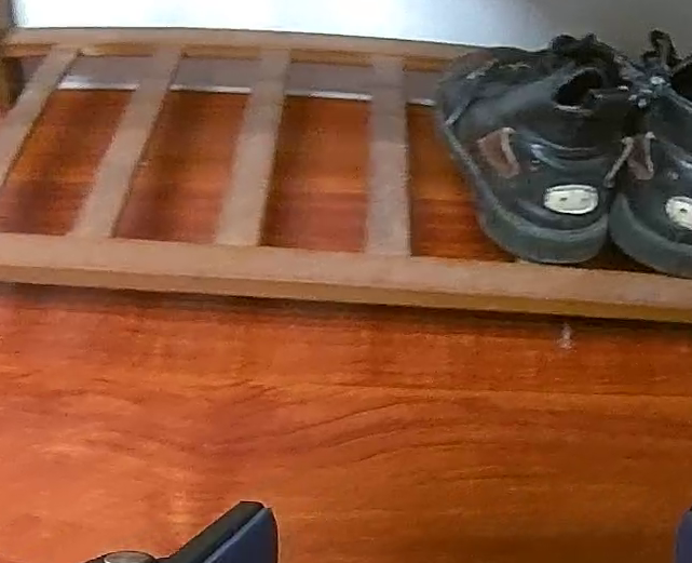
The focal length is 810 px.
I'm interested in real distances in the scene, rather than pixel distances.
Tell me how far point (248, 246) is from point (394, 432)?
105mm

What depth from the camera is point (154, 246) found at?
13.99 inches

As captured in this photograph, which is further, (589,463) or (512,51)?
(512,51)

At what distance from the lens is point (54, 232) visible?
44.0cm

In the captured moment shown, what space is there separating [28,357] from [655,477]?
0.305 m

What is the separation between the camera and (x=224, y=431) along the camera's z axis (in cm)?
35.4

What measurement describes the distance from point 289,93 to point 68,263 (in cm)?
25.0

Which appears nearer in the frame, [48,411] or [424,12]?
[48,411]

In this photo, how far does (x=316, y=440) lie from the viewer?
353 millimetres

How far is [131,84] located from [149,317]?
21.6cm

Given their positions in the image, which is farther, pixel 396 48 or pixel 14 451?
pixel 396 48

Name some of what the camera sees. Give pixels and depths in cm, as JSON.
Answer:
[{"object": "shoe rack", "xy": [422, 280], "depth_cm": 35.2}]

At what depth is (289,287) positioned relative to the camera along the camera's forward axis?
0.349 m

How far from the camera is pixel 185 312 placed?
15.87 inches

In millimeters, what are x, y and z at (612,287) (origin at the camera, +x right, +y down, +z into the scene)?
(121, 2, 355)

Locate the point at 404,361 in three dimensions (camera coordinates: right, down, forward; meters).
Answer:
(0.028, 0.038, 0.387)

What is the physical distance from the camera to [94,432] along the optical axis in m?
0.349

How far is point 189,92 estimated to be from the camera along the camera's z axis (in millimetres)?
548
